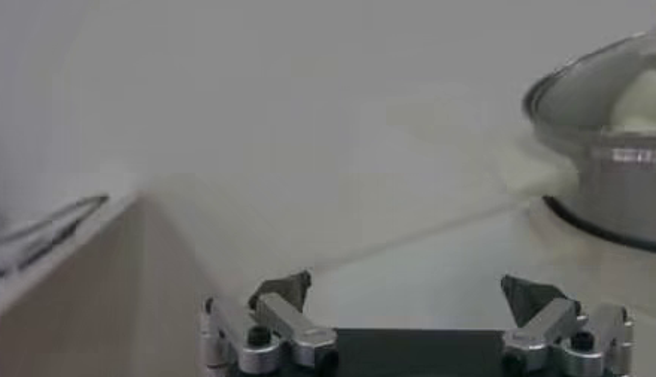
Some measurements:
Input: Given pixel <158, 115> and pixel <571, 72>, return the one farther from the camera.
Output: pixel <158, 115>
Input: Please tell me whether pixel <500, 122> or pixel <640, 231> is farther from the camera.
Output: pixel <500, 122>
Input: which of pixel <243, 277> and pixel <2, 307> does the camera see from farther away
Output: pixel <243, 277>
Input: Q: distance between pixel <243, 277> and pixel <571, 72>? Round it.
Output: 54 cm
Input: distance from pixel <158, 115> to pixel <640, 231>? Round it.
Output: 59 cm
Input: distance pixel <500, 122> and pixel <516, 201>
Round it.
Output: 12 cm
